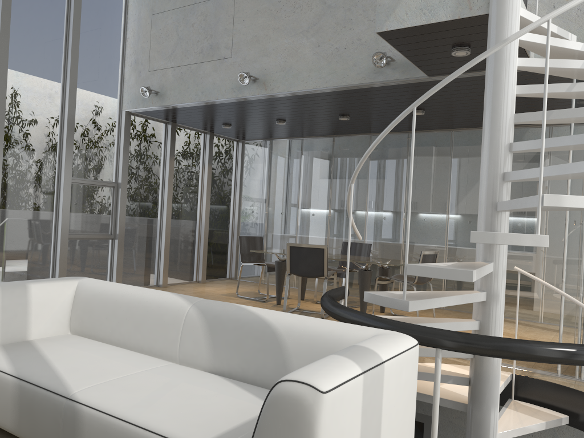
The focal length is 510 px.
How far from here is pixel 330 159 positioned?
8.67 meters

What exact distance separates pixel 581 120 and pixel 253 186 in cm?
689

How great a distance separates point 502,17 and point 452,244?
4.62 metres

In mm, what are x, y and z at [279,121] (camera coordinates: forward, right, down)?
(7589, -184, -1459)

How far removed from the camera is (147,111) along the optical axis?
24.5 feet

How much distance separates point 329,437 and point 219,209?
318 inches

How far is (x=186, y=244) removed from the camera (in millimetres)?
8808

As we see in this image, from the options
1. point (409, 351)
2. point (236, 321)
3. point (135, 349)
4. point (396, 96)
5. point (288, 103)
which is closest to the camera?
point (409, 351)

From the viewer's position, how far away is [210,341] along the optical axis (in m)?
2.70

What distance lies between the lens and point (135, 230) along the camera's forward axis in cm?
786

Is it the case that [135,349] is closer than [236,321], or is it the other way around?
[236,321]

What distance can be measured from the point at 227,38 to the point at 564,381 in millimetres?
5268

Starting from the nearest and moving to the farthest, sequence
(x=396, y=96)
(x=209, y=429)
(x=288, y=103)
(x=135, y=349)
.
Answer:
(x=209, y=429), (x=135, y=349), (x=396, y=96), (x=288, y=103)

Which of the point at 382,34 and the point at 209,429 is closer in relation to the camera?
the point at 209,429

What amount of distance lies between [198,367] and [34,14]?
569cm

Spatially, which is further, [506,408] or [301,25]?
[301,25]

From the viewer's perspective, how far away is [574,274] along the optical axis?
4660 mm

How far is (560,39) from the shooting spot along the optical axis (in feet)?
11.8

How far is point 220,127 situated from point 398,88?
3802mm

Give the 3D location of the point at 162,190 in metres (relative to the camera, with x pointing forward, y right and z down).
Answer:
(8.28, -2.12, -0.47)

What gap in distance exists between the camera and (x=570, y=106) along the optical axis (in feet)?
19.1

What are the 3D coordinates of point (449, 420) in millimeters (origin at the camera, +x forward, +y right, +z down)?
(5559, 1733, 2216)

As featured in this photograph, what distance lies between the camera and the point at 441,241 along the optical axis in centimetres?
763
